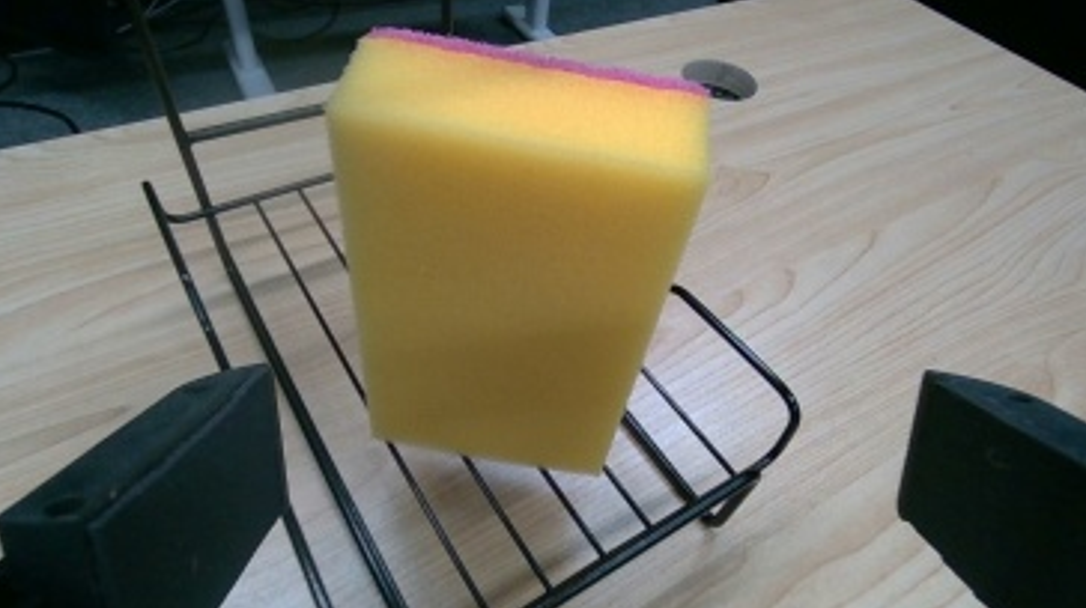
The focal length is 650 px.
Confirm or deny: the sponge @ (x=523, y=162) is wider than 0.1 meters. No
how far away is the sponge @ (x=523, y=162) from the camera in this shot Approximately 11.4 centimeters.
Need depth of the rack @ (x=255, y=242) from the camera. The depth is 28.7 centimeters.
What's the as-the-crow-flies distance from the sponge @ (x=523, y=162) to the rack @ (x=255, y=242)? Somewhere around 21.1 centimeters.
